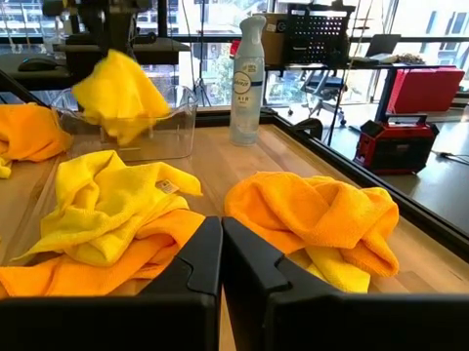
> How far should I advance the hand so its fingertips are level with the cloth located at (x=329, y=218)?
18.6 centimetres
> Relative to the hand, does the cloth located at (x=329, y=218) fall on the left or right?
Right
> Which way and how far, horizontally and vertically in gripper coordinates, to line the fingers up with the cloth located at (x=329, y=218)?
12.5 centimetres to the right, 9.5 centimetres down
